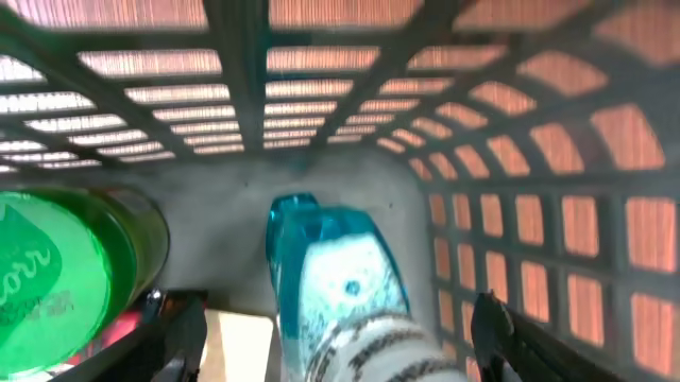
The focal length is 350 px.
<question>Gripper needs to go left or right to reach the green lid located at (53,281)?</question>
<answer>Left</answer>
<question>Report the depth value at the green lid located at (53,281). Measure in centimeters.</question>
<answer>About 11.9 centimetres</answer>
